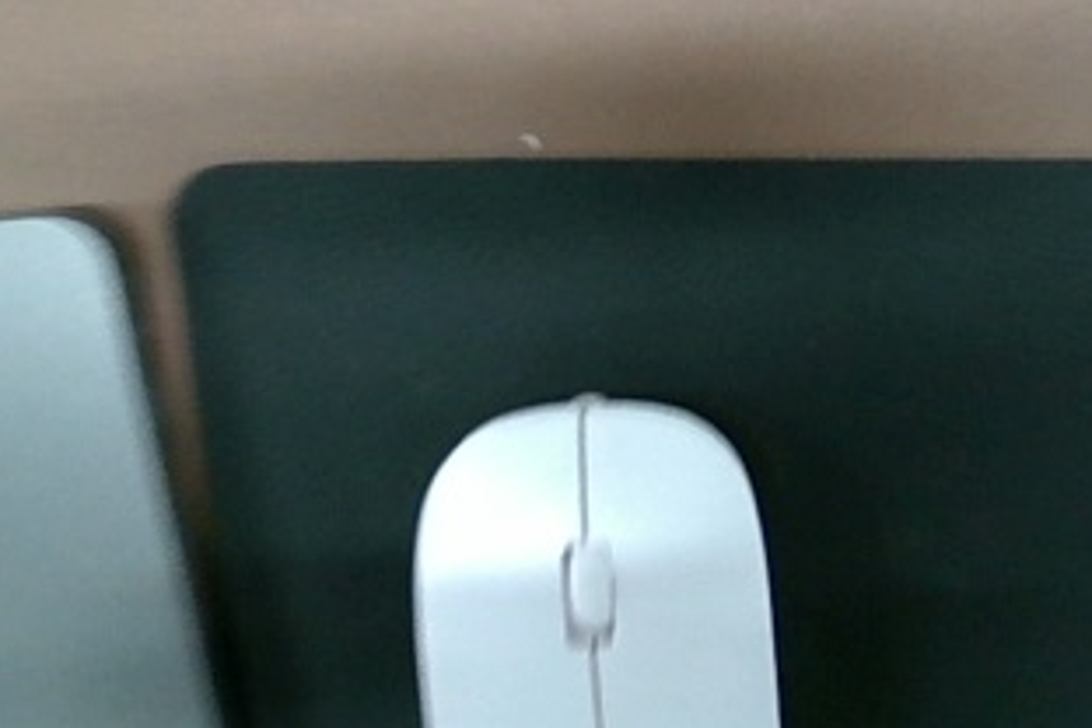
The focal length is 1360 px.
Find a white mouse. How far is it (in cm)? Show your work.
Pixel: (586, 561)
Endpoints: (426, 712), (775, 683)
Size in the image = √((775 − 426)² + (712 − 683)²) = 350 px
True size ≈ 5.8 cm
Depth = focal length × true size / size in the image = 1360 × 5.8 / 350 = 22.5 cm
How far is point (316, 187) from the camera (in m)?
0.220
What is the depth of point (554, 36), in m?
0.211
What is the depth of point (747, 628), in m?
0.223
